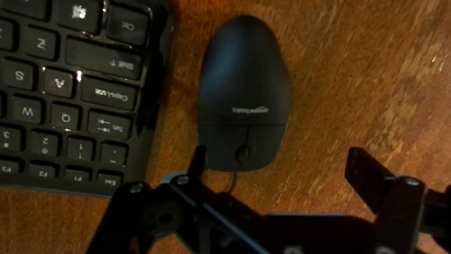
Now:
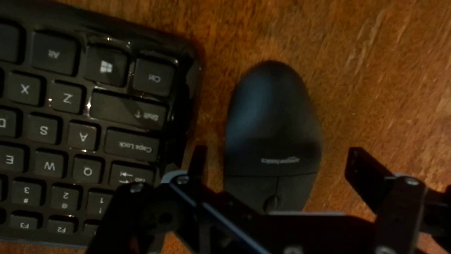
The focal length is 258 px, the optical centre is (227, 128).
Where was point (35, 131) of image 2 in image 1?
[11, 76]
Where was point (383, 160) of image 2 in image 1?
[350, 117]
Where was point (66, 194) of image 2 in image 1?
[45, 139]
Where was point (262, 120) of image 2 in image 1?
[233, 71]
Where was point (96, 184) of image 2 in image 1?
[75, 131]
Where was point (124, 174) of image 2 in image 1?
[102, 121]
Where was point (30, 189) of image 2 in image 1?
[10, 133]
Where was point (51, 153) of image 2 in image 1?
[28, 99]
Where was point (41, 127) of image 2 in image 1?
[17, 73]
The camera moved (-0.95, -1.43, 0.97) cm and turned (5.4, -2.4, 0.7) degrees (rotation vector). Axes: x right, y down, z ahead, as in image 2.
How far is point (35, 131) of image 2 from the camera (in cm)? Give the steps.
Same point in image 1: (11, 76)
Lens distortion: small
With the camera's turn undone = (11, 76) rotated by (-5.4, 2.4, -0.7) degrees = (31, 105)
Parallax in y = 105 − 131 = -26 px
Pixels from centre = 105 − 128 = -23 px
Depth = (focal length × move down − pixels from centre × move ahead) / parallax = (258 × (-1.43) − (-23) × 0.97) / (-26) = (-368.94 − (-22.31)) / (-26) = -346.63 / (-26) = 13.3 cm
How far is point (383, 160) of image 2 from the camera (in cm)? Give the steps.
Same point in image 1: (350, 117)
Lens distortion: small
With the camera's turn undone = (350, 117) rotated by (-5.4, 2.4, -0.7) degrees = (364, 140)
Parallax in y = 140 − 160 = -20 px
Pixels from centre = 140 − 128 = 12 px
Depth = (focal length × move down − pixels from centre × move ahead) / parallax = (258 × (-1.43) − 12 × 0.97) / (-20) = (-368.94 − 11.64) / (-20) = -380.58 / (-20) = 19.0 cm
